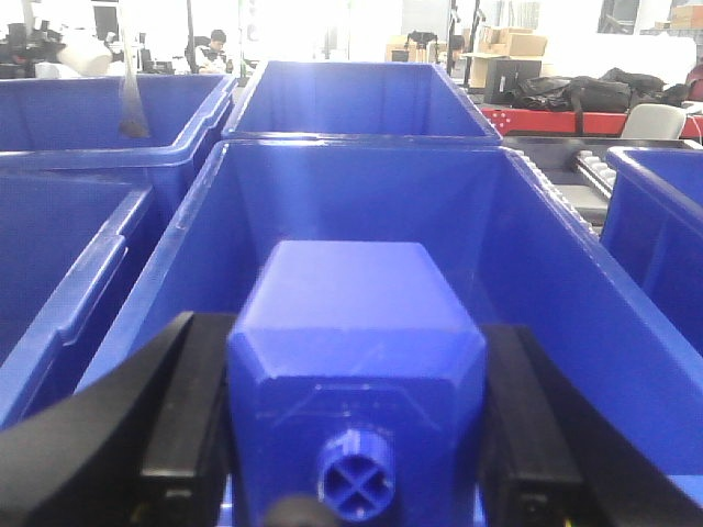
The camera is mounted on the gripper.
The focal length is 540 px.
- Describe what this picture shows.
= A blue faceted object is held close to the camera between dark gripper fingers, with several blue bins behind it and a cluttered room with boxes and bags in the background.
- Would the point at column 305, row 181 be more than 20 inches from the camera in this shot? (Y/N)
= Y
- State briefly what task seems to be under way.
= Holding a blue object over a bin
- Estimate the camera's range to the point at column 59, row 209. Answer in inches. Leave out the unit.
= 21
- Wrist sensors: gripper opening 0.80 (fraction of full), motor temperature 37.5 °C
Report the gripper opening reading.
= 0.80 of full opening
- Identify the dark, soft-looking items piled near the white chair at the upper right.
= They look like black bags or a heap of dark fabric.
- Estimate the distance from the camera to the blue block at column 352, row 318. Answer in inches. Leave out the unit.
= 4
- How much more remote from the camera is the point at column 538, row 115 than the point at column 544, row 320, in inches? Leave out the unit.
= 76
